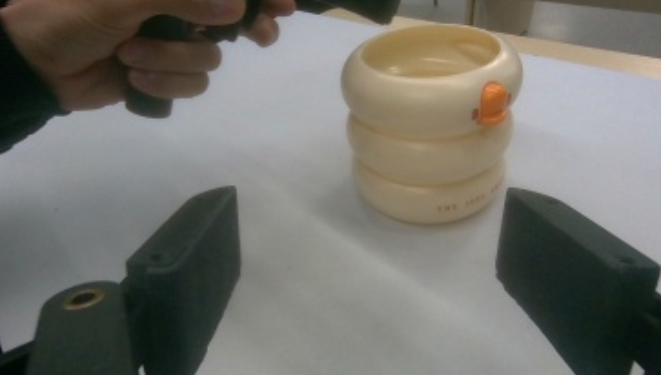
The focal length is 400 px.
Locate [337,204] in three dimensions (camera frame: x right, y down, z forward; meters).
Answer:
(0.005, 0.012, 0.286)

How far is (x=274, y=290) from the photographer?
23.6 cm

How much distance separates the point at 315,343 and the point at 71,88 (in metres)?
0.20

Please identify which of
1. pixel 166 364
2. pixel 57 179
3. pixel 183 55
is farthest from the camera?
pixel 57 179

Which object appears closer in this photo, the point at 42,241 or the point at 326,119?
the point at 42,241

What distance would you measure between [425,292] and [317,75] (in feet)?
1.01

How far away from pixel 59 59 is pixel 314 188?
17.6cm

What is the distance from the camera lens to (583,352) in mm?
76

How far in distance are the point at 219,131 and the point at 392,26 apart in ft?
1.09

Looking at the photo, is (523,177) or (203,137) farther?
(203,137)

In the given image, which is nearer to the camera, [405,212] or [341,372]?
[341,372]

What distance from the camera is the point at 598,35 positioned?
2.09m

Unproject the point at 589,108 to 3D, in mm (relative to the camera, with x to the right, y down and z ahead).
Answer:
(223, -68, 337)

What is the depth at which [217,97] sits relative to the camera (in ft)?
1.47

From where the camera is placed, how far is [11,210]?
1.087ft

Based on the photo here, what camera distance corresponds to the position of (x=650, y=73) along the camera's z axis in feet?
1.33

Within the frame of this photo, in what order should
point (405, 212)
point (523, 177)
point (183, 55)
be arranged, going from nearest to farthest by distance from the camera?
point (183, 55), point (405, 212), point (523, 177)

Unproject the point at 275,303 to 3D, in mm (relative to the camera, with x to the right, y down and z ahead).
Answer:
(-31, 67, 229)

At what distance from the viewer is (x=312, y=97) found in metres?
0.42

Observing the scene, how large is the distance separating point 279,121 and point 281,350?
238 millimetres

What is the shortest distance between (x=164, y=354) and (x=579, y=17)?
288.2 cm

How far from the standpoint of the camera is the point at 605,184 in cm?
26.7

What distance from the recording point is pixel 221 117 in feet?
1.34
